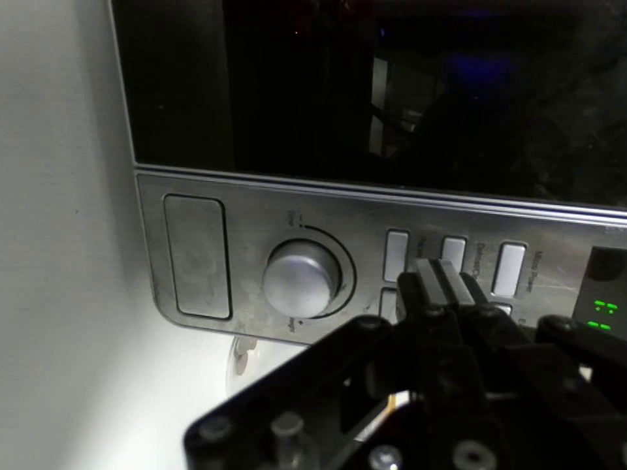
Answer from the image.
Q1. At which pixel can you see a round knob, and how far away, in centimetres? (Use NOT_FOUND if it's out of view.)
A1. (302,277), 19.5 centimetres

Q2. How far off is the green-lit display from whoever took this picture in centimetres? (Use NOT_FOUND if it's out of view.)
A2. 17.0

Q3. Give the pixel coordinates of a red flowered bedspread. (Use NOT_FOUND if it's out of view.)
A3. NOT_FOUND

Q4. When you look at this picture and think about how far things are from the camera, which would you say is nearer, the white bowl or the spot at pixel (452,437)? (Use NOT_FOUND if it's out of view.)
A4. NOT_FOUND

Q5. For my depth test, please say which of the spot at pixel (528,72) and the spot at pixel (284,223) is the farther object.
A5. spot at pixel (284,223)

